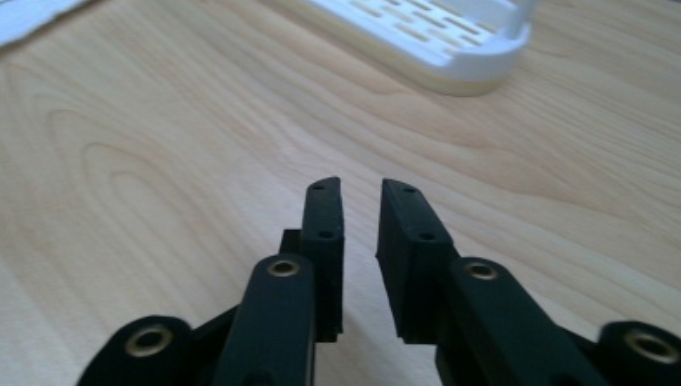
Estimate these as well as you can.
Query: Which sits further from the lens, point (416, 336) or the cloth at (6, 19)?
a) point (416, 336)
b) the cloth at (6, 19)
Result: b
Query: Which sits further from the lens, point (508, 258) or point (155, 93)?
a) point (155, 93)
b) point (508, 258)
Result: a
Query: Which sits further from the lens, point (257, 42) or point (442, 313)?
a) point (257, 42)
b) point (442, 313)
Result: a
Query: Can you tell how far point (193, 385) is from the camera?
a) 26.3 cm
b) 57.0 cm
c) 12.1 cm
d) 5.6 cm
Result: d
